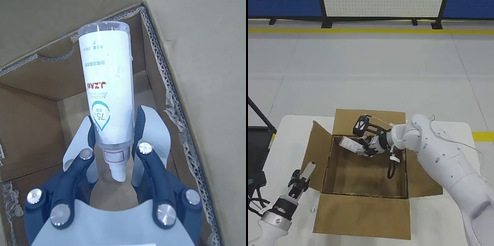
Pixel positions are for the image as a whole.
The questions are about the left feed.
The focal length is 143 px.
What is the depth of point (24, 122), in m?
0.230
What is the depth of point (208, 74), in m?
0.120
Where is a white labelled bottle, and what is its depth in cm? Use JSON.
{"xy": [106, 87], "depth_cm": 9.4}
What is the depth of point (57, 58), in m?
0.194
